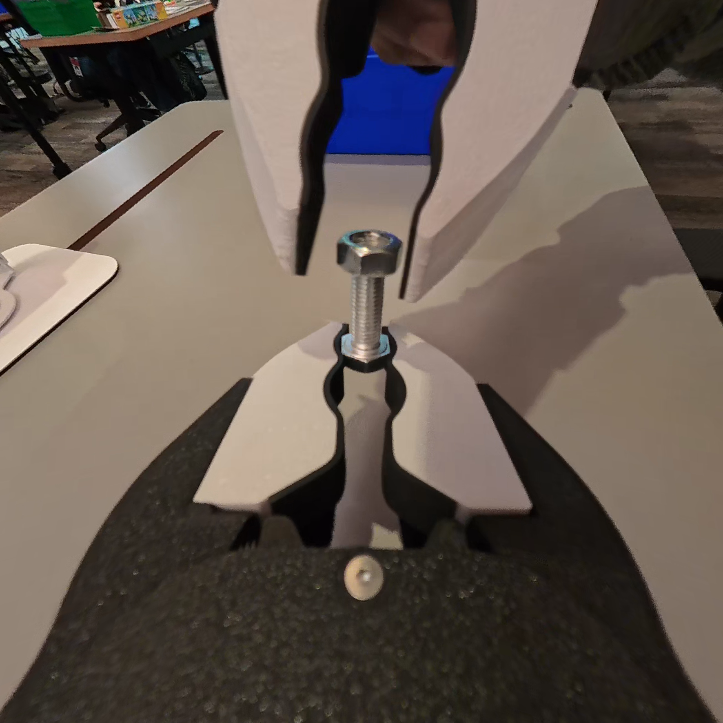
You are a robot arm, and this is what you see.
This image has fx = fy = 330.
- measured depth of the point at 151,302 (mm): 298
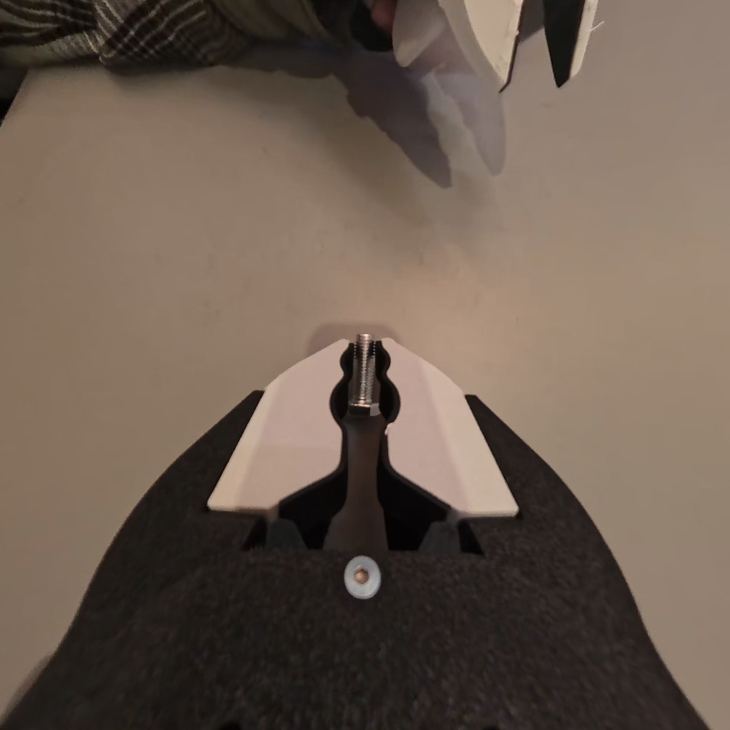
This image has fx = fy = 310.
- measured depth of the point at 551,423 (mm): 151
